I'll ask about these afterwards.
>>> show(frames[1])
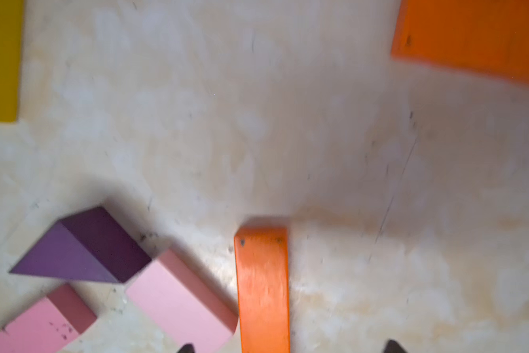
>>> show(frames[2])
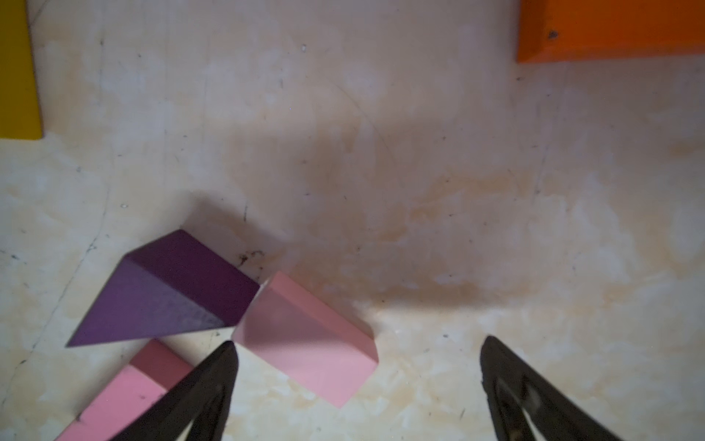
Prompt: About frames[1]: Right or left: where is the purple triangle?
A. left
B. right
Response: A. left

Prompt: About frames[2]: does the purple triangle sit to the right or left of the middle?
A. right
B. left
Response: B. left

